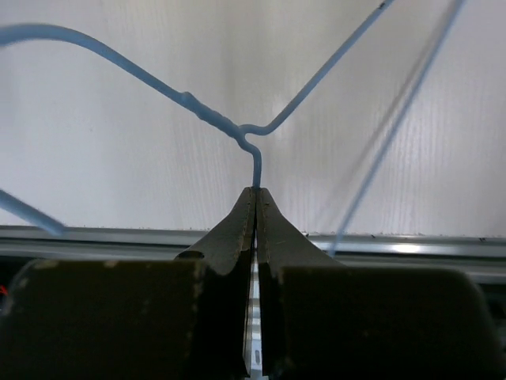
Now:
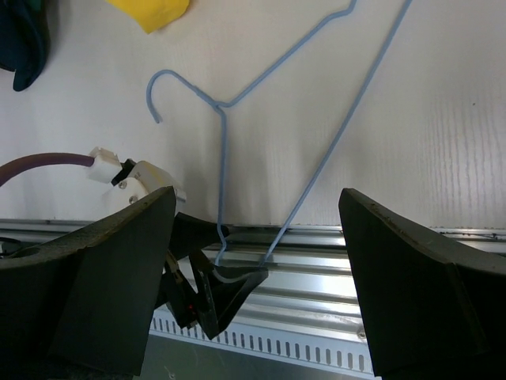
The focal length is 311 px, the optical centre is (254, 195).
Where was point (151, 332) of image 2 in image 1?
hidden
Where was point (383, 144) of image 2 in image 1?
[441, 145]
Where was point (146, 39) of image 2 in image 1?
out of view
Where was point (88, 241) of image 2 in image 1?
on the gripper
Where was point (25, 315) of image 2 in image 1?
on the gripper
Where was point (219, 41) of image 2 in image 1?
out of view
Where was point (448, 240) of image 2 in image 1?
on the gripper
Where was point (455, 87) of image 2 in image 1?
out of view
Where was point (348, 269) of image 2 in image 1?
hidden
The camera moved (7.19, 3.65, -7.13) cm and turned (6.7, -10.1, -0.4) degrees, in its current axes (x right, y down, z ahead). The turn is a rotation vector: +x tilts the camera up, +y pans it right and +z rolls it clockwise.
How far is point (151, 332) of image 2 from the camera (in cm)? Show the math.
Same point in image 1: hidden, so can't triangulate
Depth: about 41.1 cm
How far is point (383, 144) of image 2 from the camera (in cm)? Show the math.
Same point in image 1: (441, 145)
Lens distortion: small
With the camera's turn undone = (441, 145) rotated by (-6.7, 10.1, 0.4) degrees = (523, 179)
Disparity in x = 523 - 383 = 140 px
Pixels from centre = 523 - 254 = 269 px
Depth = (focal length * move right - pixels from centre * move ahead) / disparity = (311 * 7.19 - 269 * (-7.13)) / 140 = (2236.09 - (-1917.97)) / 140 = 4154.06 / 140 = 29.7 cm
